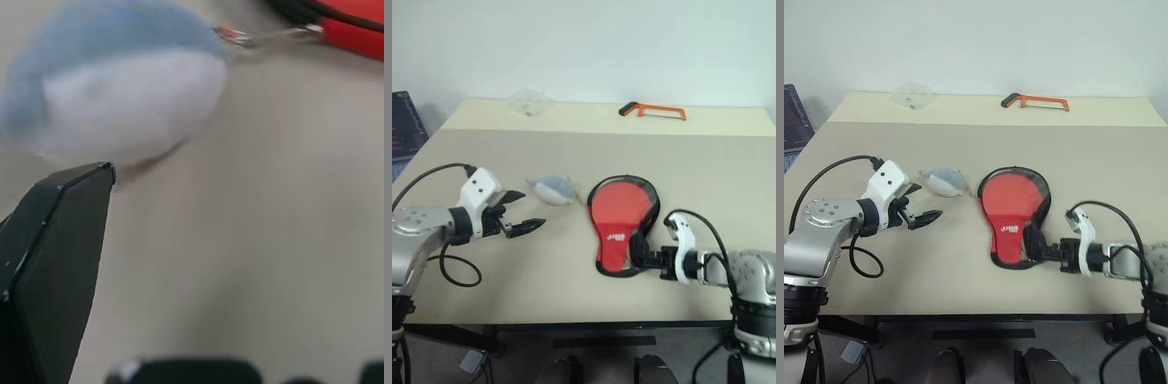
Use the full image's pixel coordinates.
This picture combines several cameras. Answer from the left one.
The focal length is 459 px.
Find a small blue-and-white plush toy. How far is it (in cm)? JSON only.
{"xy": [112, 80], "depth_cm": 14.7}
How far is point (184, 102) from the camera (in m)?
0.165
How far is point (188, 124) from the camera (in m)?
0.174
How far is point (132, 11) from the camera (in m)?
0.158
